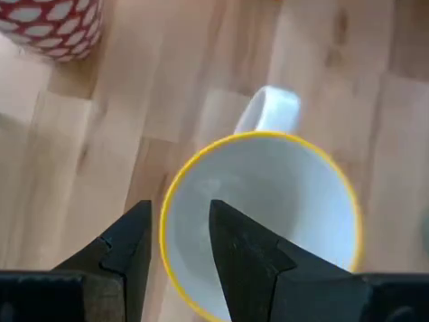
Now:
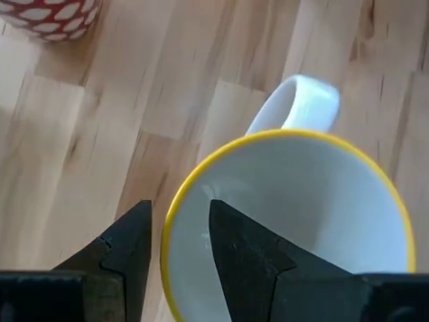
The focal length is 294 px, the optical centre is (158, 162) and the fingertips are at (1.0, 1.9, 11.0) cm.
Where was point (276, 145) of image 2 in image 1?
[251, 145]
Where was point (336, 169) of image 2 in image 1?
[303, 166]
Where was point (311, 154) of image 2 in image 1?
[281, 152]
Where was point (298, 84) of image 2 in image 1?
[267, 93]
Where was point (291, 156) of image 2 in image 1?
[265, 152]
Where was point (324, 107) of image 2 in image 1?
[288, 112]
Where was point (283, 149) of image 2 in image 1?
[256, 149]
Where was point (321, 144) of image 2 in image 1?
[289, 144]
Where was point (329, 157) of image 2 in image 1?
[296, 154]
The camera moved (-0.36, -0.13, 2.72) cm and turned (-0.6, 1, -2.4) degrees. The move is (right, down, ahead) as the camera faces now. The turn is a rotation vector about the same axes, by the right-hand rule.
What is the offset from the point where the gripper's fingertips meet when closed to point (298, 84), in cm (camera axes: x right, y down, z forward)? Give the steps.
In image 1: (267, 93)
Lens distortion: small
Without the rotation = (267, 93) rotated by (0.6, -1, 2.4) degrees = (264, 95)
Parallax in x = 264 − 298 = -34 px
Pixels from centre = 264 − 158 = 106 px
Depth = (focal length × move right − pixels from centre × move ahead) ÷ parallax = (294 × (-0.36) − 106 × 2.72) ÷ (-34) = (-105.84 − 288.32) ÷ (-34) = -394.16 ÷ (-34) = 11.6 cm
Right of the camera = (x − centre x) × depth ÷ focal length = (298 − 158) × 11.6 ÷ 294 = 5.5 cm
Down from the camera = (y − centre y) × depth ÷ focal length = (84 − 162) × 11.6 ÷ 294 = -3.1 cm
From the fingertips = (right, down, depth) − fingertips = (5.5, -3.1, 11.6) − (1.0, 1.9, 11.0) = (4.5, -5.0, 0.6) cm
Between the fingers? no
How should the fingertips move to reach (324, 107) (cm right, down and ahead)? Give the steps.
In image 1: (288, 112)
Lens distortion: small
Without the rotation = (288, 112) rotated by (0.6, -1, 2.4) degrees = (284, 115)
Parallax in x = 284 − 324 = -40 px
Pixels from centre = 284 − 158 = 126 px
Depth = (focal length × move right − pixels from centre × move ahead) ÷ parallax = (294 × (-0.36) − 126 × 2.72) ÷ (-40) = (-105.84 − 342.72) ÷ (-40) = -448.56 ÷ (-40) = 11.2 cm
Right of the camera = (x − centre x) × depth ÷ focal length = (324 − 158) × 11.2 ÷ 294 = 6.3 cm
Down from the camera = (y − centre y) × depth ÷ focal length = (107 − 162) × 11.2 ÷ 294 = -2.1 cm
From the fingertips = (right, down, depth) − fingertips = (6.3, -2.1, 11.2) − (1.0, 1.9, 11.0) = (5.3, -4.0, 0.2) cm
Between the fingers? no
